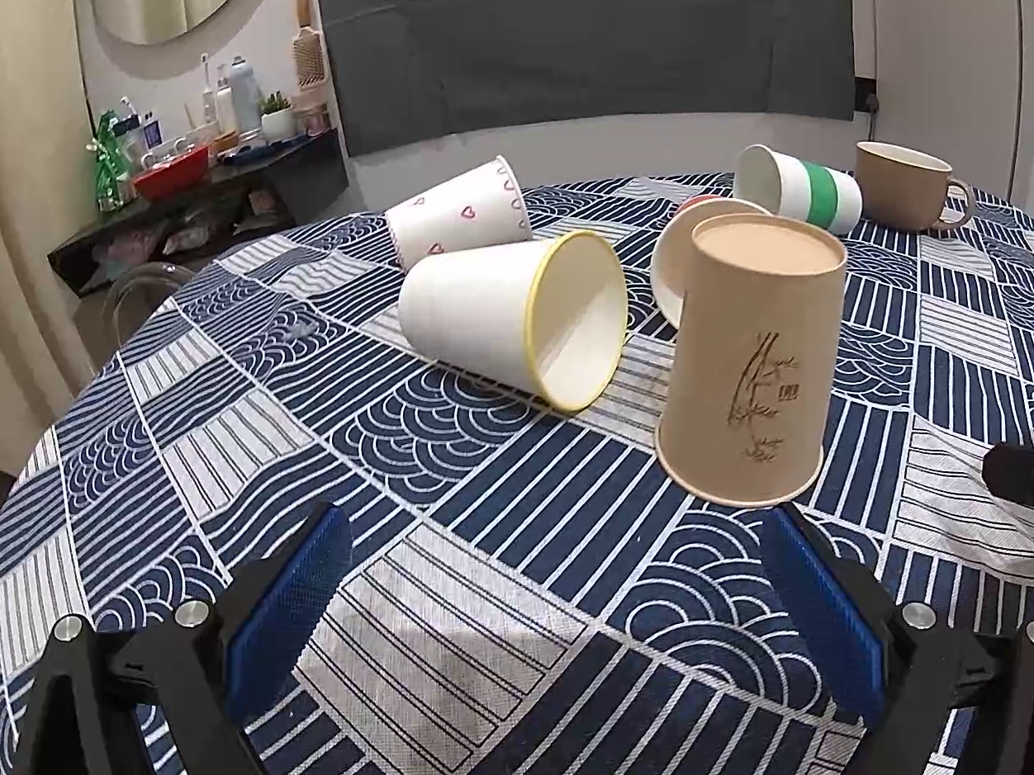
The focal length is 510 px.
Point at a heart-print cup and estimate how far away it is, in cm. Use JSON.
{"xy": [478, 209], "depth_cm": 32.5}
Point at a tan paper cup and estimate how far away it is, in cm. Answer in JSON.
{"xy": [740, 432], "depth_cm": 15.7}
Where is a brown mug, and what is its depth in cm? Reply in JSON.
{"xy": [905, 186], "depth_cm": 34.8}
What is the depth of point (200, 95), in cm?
80.4
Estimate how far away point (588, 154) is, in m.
1.011
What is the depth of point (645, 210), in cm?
44.4
